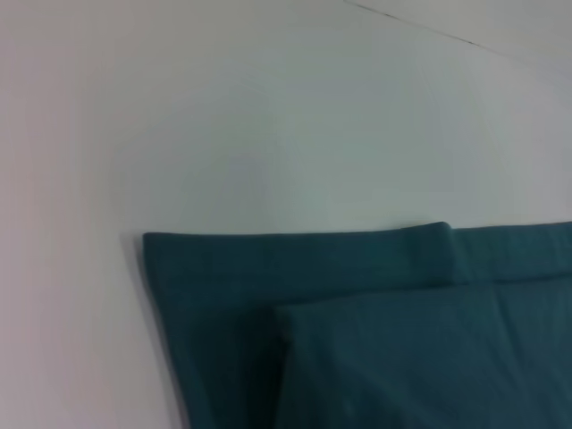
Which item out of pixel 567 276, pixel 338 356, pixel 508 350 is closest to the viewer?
pixel 338 356

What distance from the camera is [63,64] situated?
246mm

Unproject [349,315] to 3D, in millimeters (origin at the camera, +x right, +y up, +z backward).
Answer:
(31, -43, -240)

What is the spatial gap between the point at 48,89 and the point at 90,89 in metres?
0.019

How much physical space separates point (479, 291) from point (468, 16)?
0.370 m

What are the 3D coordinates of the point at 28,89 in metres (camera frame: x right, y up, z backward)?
(-0.105, 0.054, -0.229)

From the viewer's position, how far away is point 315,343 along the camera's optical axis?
21.5 centimetres

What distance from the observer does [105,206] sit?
21.9cm

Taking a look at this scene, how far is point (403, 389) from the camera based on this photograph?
0.772 ft

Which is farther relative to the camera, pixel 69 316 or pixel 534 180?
pixel 534 180

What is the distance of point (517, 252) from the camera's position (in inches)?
14.37

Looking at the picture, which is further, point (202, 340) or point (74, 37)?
point (74, 37)

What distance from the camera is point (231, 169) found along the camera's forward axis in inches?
10.50

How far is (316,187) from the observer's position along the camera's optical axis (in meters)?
0.294

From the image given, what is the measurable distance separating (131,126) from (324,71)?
0.160 meters

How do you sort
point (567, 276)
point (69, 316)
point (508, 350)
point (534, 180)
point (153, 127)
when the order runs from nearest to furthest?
point (69, 316), point (153, 127), point (508, 350), point (567, 276), point (534, 180)

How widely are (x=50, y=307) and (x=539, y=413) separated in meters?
0.248

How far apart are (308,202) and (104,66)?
0.119m

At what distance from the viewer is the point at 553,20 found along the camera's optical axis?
74.2cm

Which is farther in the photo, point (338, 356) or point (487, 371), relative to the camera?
point (487, 371)

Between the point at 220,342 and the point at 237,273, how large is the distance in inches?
1.31

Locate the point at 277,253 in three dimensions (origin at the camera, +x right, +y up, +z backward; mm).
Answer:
(-1, -16, -252)

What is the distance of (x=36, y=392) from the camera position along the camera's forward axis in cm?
17.1
